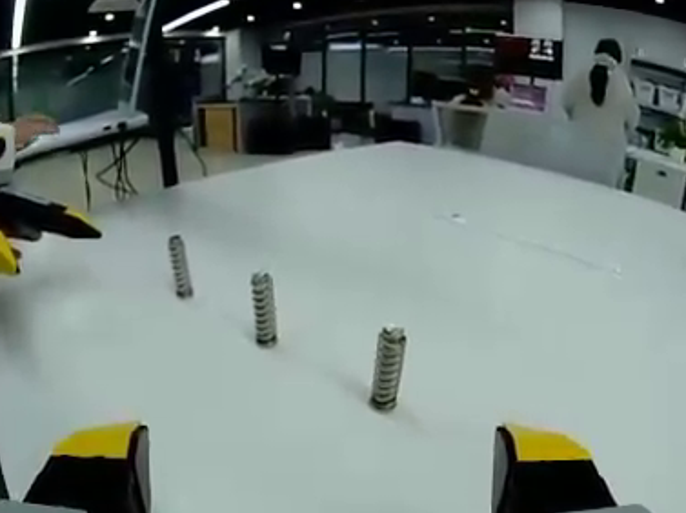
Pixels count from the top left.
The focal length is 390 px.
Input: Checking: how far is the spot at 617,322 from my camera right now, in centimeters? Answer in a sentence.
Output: Along the camera's viewing axis, the spot at 617,322 is 31.0 centimeters out.
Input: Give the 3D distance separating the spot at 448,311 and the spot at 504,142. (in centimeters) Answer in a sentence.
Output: The distance separating the spot at 448,311 and the spot at 504,142 is roughly 103.7 centimeters.
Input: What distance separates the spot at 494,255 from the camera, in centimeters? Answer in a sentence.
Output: In camera coordinates, the spot at 494,255 has a depth of 45.2 centimeters.
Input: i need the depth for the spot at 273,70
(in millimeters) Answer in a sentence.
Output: The range from the camera to the spot at 273,70 is 4744 millimeters.
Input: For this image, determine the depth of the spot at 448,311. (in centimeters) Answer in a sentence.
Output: The distance between the lens and the spot at 448,311 is 33.3 centimeters.
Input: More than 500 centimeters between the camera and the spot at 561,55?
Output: no
